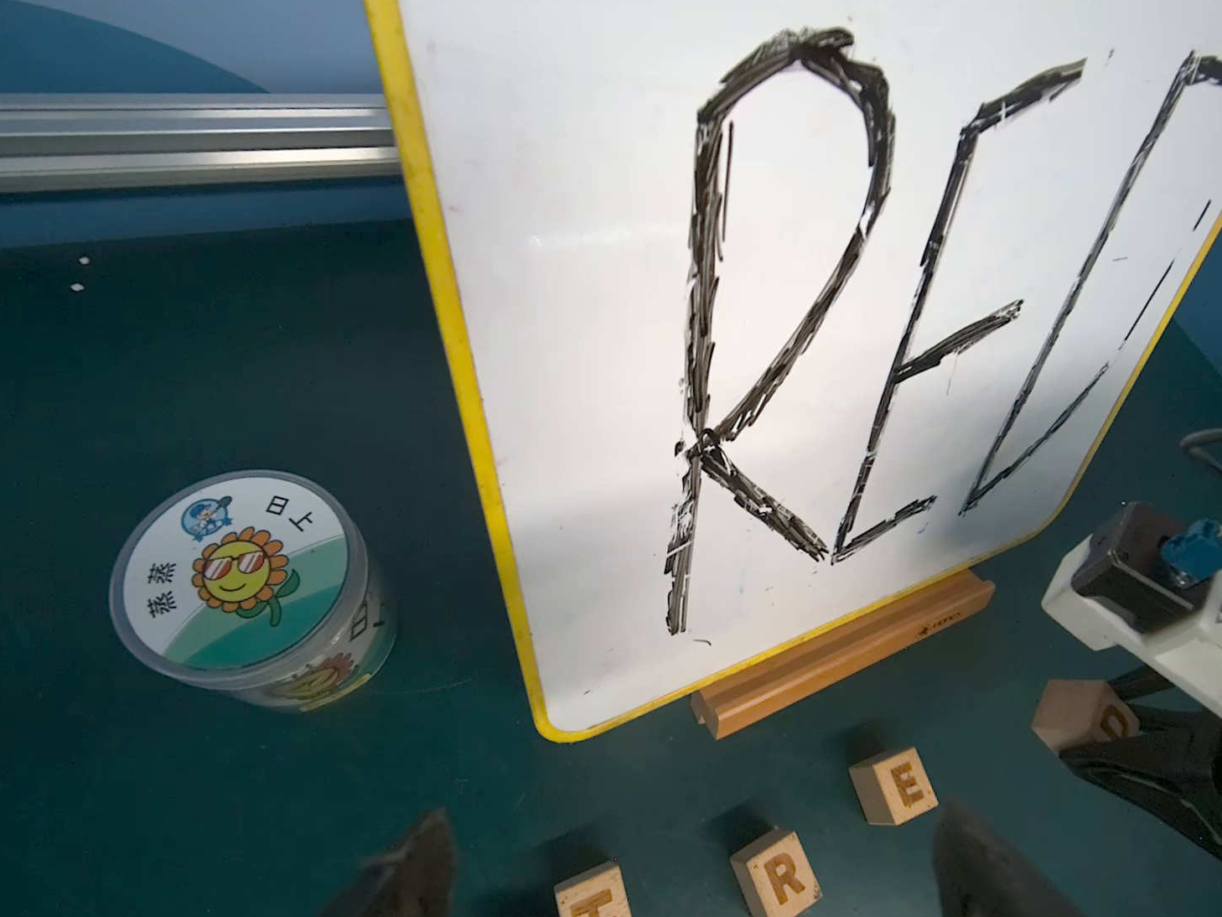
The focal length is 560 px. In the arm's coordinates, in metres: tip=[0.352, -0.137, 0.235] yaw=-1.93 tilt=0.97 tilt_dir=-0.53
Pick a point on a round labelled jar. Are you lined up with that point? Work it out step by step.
Round labelled jar: pixel (243, 586)
Where the gripper would land, going straight down: (585, 816)
Gap right in the image ≈ -0.144 m
Gap up in the image ≈ 0.075 m
Image right, in the arm's axes = (cos(yaw), sin(yaw)) = (cos(-1.93), sin(-1.93)) = (-0.352, -0.936)
Image up, in the arm's axes = (-sin(yaw), cos(yaw)) = (0.936, -0.352)
Move = gap right × image right + gap up × image up = -0.144 × (-0.352, -0.936) + 0.075 × (0.936, -0.352) = (0.121, 0.108) m
New position = tip + move = (0.352, -0.137) + (0.121, 0.108) = (0.473, -0.029) m
Distance to move = √(0.121² + 0.108²) = 0.162 m
Lined up (within 0.02 m)? 0.162 ≥ 0.02, so no
